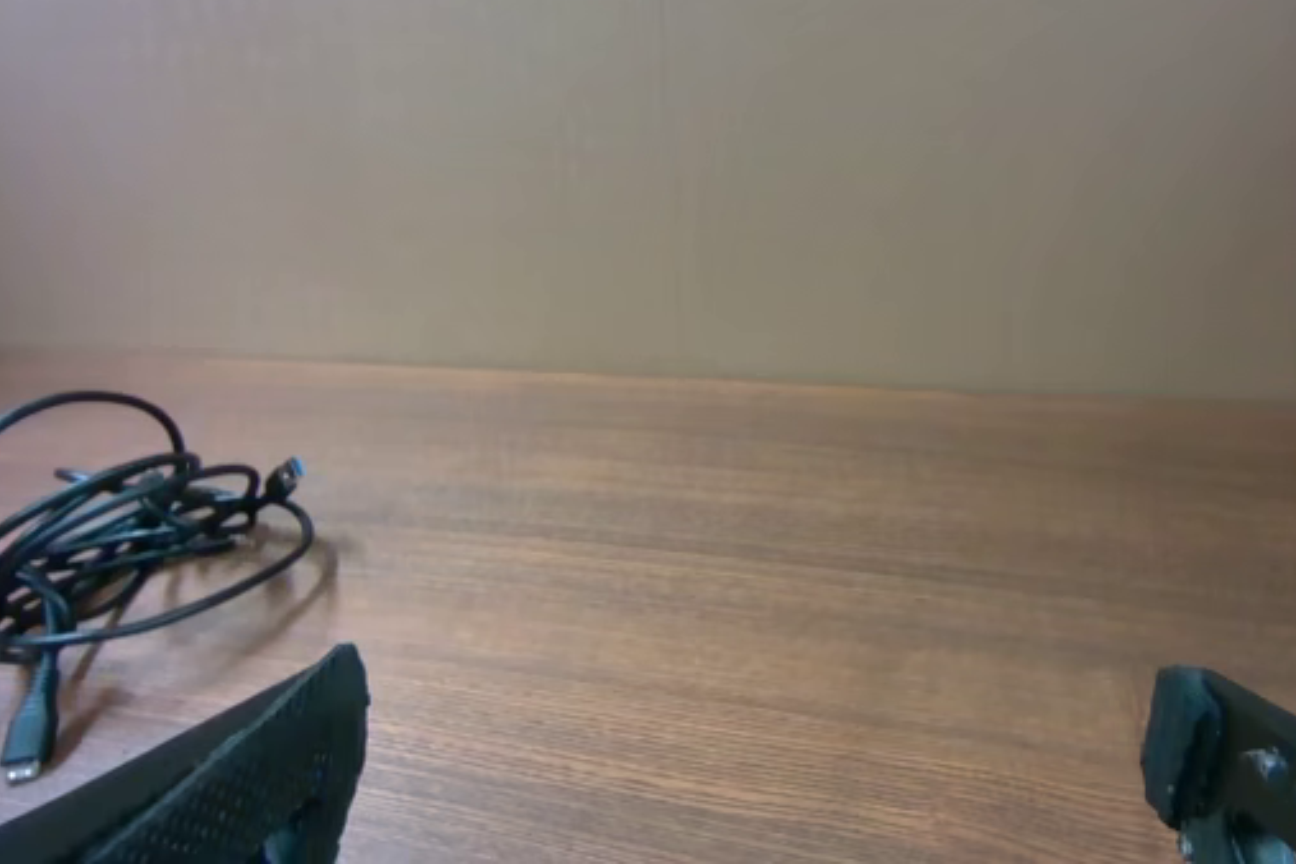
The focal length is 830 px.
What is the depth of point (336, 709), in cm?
8.8
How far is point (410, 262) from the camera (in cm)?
68.3
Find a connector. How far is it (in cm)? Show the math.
Location: (29, 737)
Edge pixels: (19, 783), (52, 652)
Size in pixels = sqrt((52 - 19)^2 + (783 - 652)^2) = 135 px
Physical size: about 5.5 cm
Depth = focal length * physical size / size in pixels = 830 * 5.5 / 135 = 33.8 cm
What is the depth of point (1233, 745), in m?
0.08
